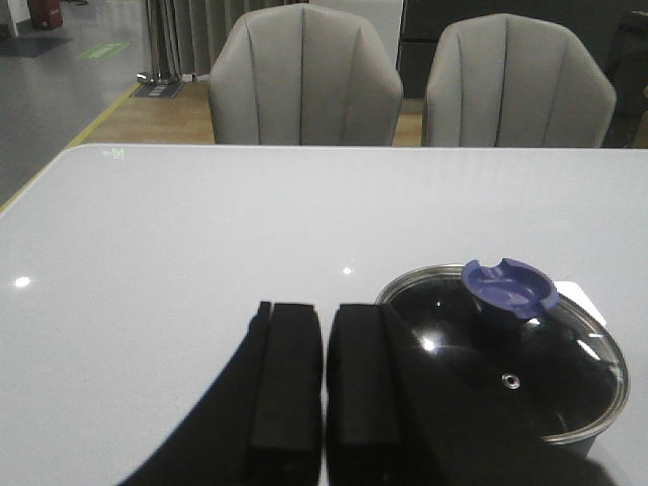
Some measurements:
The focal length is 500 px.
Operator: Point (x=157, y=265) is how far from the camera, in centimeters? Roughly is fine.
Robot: Point (x=157, y=265) sits about 55 centimeters away.
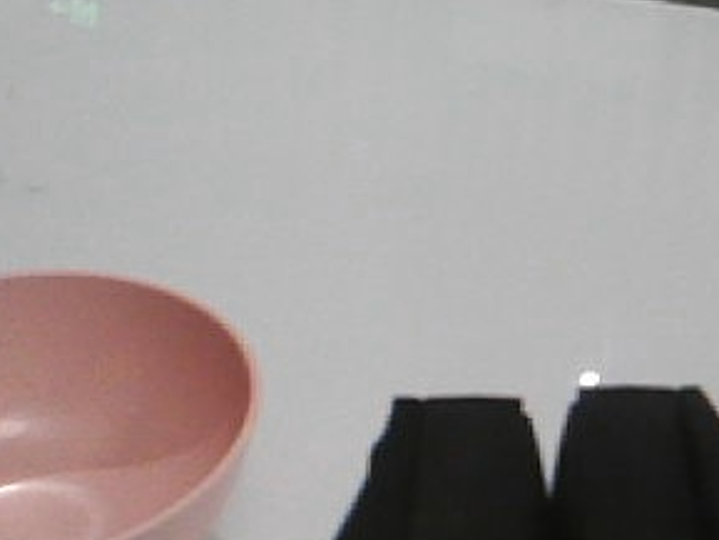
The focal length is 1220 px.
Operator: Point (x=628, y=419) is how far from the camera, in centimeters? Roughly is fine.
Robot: Point (x=628, y=419) sits about 10 centimeters away.
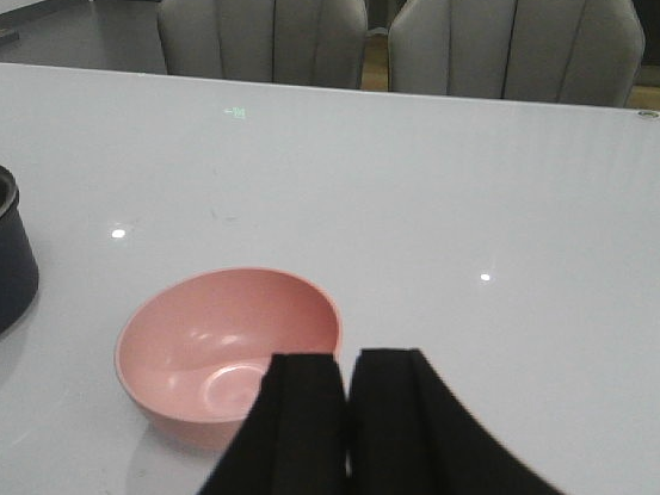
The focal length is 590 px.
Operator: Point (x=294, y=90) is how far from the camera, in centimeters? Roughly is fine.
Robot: Point (x=294, y=90) sits about 87 centimeters away.
